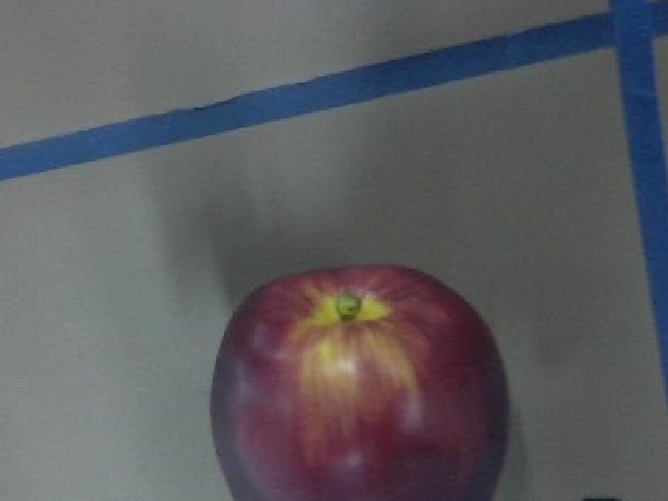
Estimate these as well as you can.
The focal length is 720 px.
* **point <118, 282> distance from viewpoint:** 22.8 centimeters
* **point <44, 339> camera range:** 23.2 centimeters
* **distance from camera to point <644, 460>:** 22.8 centimeters
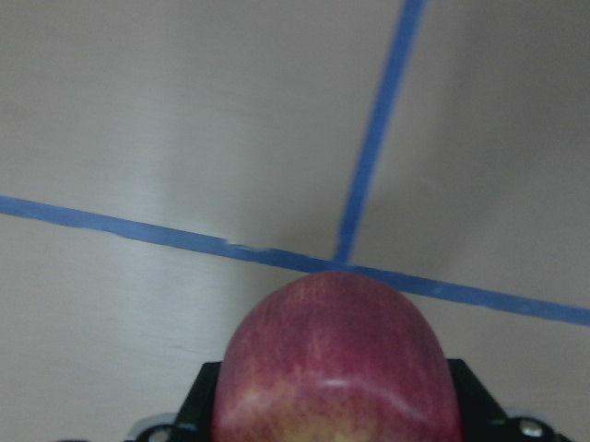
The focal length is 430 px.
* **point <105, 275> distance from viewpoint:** 23.8 centimeters
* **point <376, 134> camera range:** 21.4 centimeters
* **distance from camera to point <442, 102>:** 20.9 centimeters
